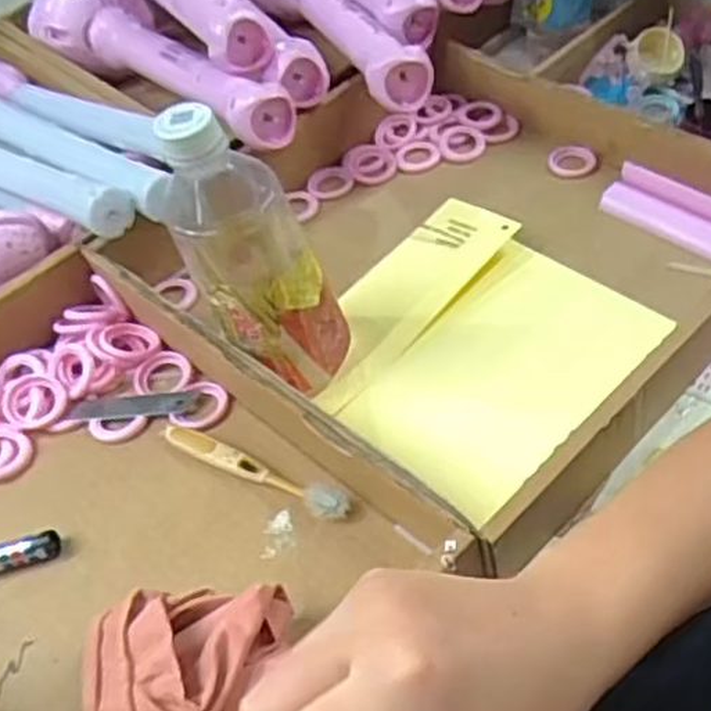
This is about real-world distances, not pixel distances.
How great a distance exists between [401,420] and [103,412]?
0.194 metres

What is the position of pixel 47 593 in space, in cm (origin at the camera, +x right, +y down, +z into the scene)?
(-16.8, 13.6, 50.3)

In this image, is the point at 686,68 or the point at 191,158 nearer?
the point at 191,158

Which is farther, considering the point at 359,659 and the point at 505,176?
the point at 505,176

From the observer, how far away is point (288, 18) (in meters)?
0.833

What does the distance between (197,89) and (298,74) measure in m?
0.078

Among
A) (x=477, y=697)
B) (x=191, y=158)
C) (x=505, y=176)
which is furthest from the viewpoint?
(x=505, y=176)

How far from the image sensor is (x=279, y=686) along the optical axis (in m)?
0.234

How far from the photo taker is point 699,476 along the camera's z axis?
310 mm

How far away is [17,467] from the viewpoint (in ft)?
1.852

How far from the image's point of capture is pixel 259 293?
49.7 centimetres

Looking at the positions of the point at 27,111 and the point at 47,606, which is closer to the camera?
the point at 47,606

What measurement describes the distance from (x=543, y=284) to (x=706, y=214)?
0.129 metres

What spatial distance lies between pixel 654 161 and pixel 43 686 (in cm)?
53.3

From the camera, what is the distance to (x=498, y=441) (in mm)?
555

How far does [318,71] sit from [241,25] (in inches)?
2.45

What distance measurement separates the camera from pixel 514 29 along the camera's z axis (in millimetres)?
797

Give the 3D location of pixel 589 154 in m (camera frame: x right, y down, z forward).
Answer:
(0.189, -0.160, 0.662)

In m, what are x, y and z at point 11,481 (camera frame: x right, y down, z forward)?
(-0.204, 0.080, 0.560)

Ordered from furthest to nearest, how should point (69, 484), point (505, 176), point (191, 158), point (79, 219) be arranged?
1. point (505, 176)
2. point (79, 219)
3. point (69, 484)
4. point (191, 158)

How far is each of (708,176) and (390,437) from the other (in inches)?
12.14

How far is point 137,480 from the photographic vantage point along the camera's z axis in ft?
1.771

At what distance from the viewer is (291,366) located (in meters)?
0.537
